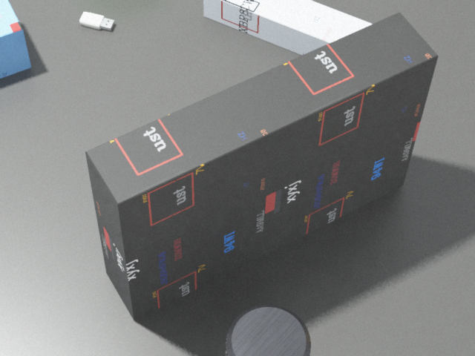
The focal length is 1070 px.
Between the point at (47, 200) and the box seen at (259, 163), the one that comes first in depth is the box seen at (259, 163).
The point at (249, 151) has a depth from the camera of 848 mm.
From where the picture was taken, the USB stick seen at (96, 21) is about 1157 mm away.
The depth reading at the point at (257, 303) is 984 mm.
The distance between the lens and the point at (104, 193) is 835 mm.
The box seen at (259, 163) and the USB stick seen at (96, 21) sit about 368 mm from each other.
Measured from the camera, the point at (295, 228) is 1001 mm away.
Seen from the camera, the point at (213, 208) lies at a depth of 889 mm.
